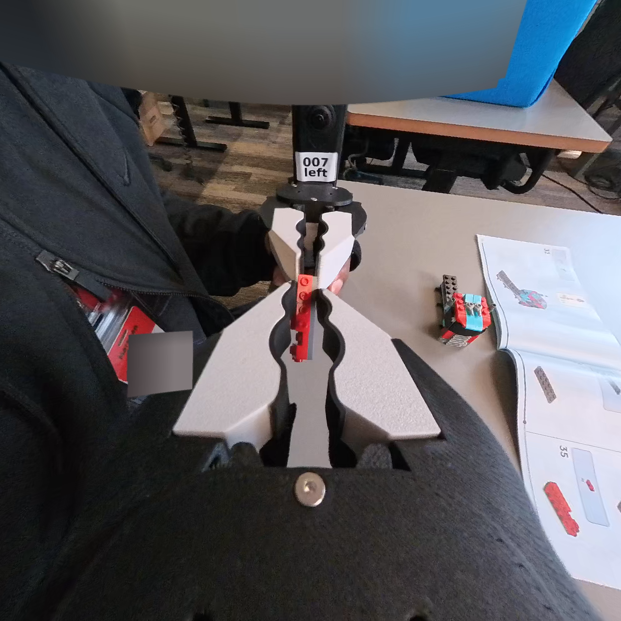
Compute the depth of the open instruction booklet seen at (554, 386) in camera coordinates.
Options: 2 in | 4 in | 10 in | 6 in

10 in

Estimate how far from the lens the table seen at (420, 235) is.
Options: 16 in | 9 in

16 in

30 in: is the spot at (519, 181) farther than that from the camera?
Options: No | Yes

Yes

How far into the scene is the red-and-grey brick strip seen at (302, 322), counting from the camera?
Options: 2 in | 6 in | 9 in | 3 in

6 in

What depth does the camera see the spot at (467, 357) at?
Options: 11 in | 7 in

11 in

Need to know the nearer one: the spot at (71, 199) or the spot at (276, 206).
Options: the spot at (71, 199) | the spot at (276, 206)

the spot at (71, 199)

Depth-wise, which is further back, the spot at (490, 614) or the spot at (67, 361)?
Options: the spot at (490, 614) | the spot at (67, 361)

the spot at (67, 361)

